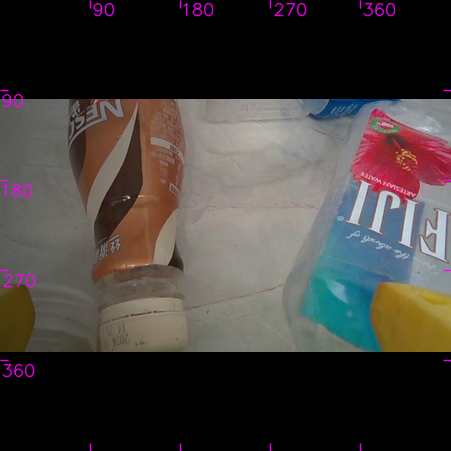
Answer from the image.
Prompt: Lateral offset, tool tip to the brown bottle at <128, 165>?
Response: left by 1.2 inches

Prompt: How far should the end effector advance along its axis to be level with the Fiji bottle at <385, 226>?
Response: approximately 1.2 inches

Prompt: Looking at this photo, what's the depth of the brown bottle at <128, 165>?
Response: approximately 5.5 inches

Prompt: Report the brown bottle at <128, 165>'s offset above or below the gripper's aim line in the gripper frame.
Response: up by 0.6 inches

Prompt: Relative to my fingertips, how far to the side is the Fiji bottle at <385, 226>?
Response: right by 2.5 inches

